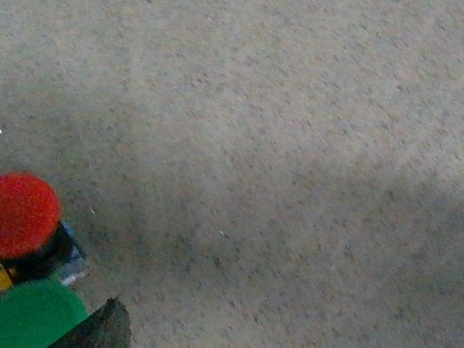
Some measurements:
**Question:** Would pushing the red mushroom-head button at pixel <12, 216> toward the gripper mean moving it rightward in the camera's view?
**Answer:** yes

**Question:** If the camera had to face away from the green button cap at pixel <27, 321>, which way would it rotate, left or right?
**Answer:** right

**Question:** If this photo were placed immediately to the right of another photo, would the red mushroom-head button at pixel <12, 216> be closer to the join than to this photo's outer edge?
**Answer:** yes

